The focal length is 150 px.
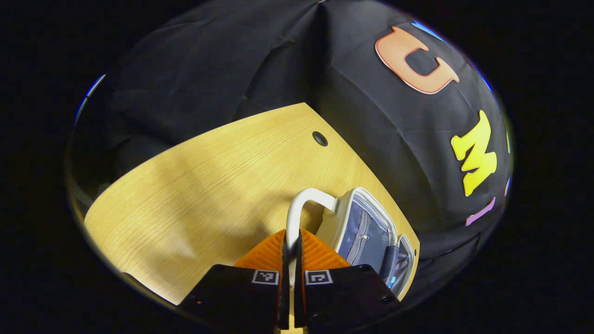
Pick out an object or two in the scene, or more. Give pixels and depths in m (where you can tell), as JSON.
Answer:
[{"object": "small cream suitcase", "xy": [366, 232]}, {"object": "light wooden table", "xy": [185, 185], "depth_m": 0.143}]

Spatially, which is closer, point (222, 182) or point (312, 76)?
point (222, 182)

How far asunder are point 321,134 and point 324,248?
35.3cm

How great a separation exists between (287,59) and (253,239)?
1.818ft

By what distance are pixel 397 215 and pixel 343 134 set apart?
447 millimetres

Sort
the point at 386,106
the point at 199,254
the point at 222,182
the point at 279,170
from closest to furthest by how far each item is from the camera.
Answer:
the point at 199,254
the point at 222,182
the point at 279,170
the point at 386,106

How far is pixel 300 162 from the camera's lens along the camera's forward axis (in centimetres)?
29.1

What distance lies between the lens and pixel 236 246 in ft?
0.469

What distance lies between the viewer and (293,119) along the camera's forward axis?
35.8cm

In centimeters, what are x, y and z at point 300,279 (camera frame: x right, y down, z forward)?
(0.2, 7.4, 6.2)

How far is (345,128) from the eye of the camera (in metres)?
0.458

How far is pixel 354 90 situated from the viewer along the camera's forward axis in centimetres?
37.2

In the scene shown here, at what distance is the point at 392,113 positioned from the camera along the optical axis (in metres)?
0.357

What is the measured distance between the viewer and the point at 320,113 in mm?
465

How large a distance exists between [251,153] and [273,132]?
8.3 centimetres

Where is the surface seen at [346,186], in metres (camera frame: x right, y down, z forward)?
(0.125, 0.051, 0.347)

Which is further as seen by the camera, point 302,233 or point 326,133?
point 326,133

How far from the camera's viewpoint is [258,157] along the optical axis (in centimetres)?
23.3
